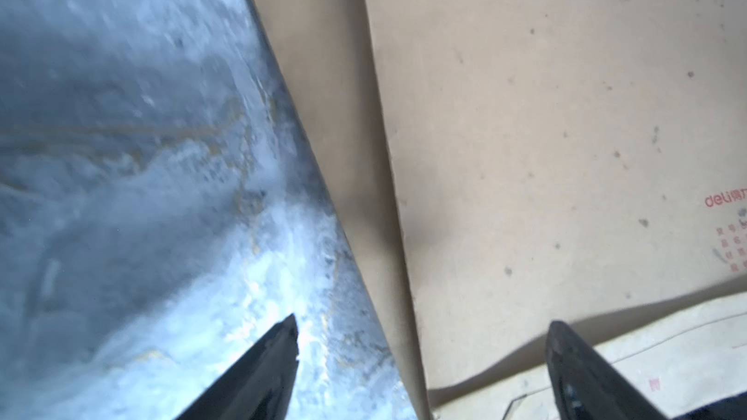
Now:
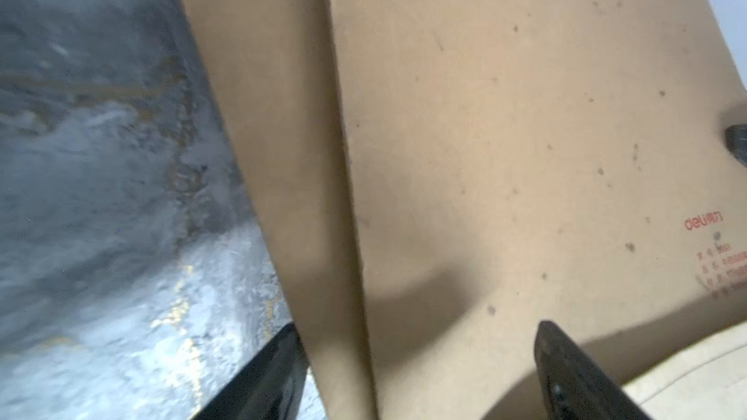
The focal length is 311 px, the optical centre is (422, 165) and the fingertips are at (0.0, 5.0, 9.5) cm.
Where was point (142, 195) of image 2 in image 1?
[214, 220]
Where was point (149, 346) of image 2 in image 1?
[224, 358]
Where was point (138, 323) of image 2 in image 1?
[214, 338]
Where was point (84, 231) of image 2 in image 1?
[170, 256]
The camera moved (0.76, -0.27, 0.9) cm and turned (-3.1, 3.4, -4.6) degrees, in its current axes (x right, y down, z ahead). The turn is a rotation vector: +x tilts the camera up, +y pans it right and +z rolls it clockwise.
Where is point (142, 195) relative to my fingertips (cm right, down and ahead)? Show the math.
Match in image 1: (214, 220)
Lens distortion: small
Corrected for the turn = (214, 220) rotated by (3.1, -3.4, 4.6) degrees = (184, 187)
Disparity in x = 184 - 142 = 42 px
Pixels from centre = 184 - 422 = -238 px
Depth = (focal length · move right - pixels from centre · move ahead) / disparity = (311 · 0.76 - (-238) · 0.9) / 42 = (236.36 - (-214.2)) / 42 = 450.56 / 42 = 10.7 cm
Right of the camera = (x - centre x) · depth / focal length = (142 - 422) · 10.7 / 311 = -9.6 cm
Down from the camera = (y - centre y) · depth / focal length = (195 - 165) · 10.7 / 311 = 1.0 cm
Offset = (right, down, depth) - fingertips = (-9.6, 1.0, 10.7) - (0.0, 5.0, 9.5) = (-9.6, -4.0, 1.2) cm
If I closed now, would that point be between the fingertips? no
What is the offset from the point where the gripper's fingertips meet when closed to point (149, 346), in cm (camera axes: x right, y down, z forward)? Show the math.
Match in image 1: (224, 358)
Lens distortion: small
Corrected for the turn = (224, 358) rotated by (3.1, -3.4, 4.6) degrees = (189, 326)
Disparity in x = 189 - 149 = 40 px
Pixels from centre = 189 - 422 = -233 px
Depth = (focal length · move right - pixels from centre · move ahead) / disparity = (311 · 0.76 - (-233) · 0.9) / 40 = (236.36 - (-209.7)) / 40 = 446.06 / 40 = 11.2 cm
Right of the camera ≈ -9.8 cm
Down from the camera ≈ 6.1 cm
Offset = (right, down, depth) - fingertips = (-9.8, 6.1, 11.2) - (0.0, 5.0, 9.5) = (-9.8, 1.1, 1.7) cm
If I closed now, would that point be between the fingertips? no
